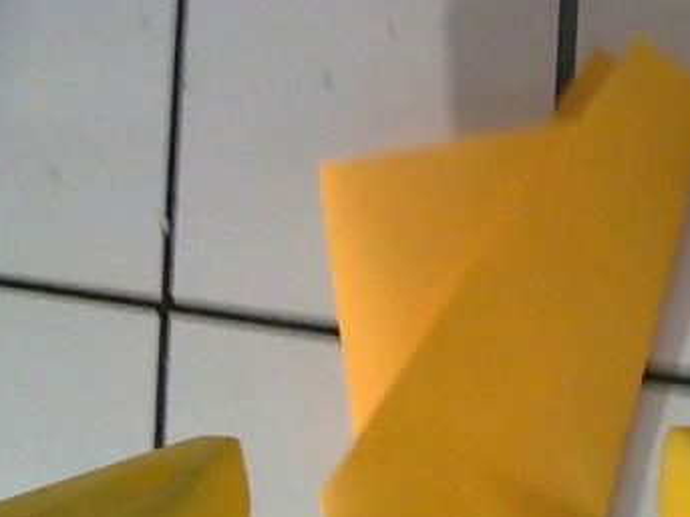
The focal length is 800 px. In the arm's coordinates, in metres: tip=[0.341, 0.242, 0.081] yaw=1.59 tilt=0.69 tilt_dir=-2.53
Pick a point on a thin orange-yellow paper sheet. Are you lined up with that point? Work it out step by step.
Thin orange-yellow paper sheet: at (501, 260)
Where the gripper would land if lowered straight down: (584, 394)
Error right in the image ≈ -0.013 m
Error up in the image ≈ 0.024 m
Image right, in the arm's axes = (cos(yaw), sin(yaw)) = (cos(1.59), sin(1.59)) = (-0.019, 1.000)
Image up, in the arm's axes = (-sin(yaw), cos(yaw)) = (-1.000, -0.019)
Move = error right * image right + error up * image up = -0.013 * (-0.019, 1.000) + 0.024 * (-1.000, -0.019) = (-0.024, -0.013) m
New position = tip + move = (0.341, 0.242) + (-0.024, -0.013) = (0.317, 0.229) m
Distance to move = sqrt((-0.024)^2 + (-0.013)^2) = 0.027 m
Lined up (within 0.02 m)? 0.027 >= 0.02, so no
